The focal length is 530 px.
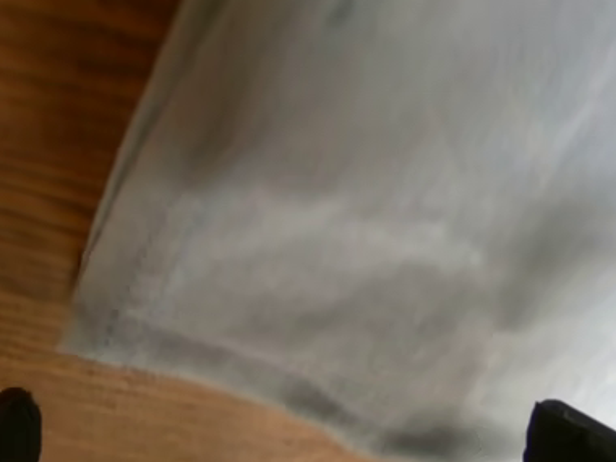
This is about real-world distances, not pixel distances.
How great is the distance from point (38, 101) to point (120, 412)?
0.240 ft

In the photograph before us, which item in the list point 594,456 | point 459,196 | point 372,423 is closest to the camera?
point 594,456

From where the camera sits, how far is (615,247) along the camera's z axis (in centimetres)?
10.5

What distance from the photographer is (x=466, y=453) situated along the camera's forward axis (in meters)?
0.129

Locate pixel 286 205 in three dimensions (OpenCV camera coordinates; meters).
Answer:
(-0.004, -0.005, 0.100)

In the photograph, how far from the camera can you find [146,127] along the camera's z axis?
9.3 centimetres

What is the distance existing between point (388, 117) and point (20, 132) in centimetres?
6.6

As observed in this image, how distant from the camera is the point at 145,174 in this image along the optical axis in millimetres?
97

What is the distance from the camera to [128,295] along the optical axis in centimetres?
10.8

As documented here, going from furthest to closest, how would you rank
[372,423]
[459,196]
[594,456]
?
1. [372,423]
2. [459,196]
3. [594,456]

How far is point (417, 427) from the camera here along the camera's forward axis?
125 millimetres

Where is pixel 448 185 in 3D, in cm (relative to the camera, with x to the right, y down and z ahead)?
(2.6, -0.8, 9.9)

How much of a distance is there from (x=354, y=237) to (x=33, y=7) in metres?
0.069

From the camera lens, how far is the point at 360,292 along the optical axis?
0.109 metres

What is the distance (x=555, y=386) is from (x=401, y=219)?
0.184ft

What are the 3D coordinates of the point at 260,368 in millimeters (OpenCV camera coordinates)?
(-11, 31, 116)

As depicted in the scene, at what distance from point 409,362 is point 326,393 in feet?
0.066

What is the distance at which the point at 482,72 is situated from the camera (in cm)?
9.0

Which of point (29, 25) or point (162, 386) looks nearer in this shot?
point (29, 25)

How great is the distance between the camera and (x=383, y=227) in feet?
0.335

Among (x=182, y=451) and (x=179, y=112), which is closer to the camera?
(x=179, y=112)

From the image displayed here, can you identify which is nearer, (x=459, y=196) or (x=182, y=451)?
(x=459, y=196)
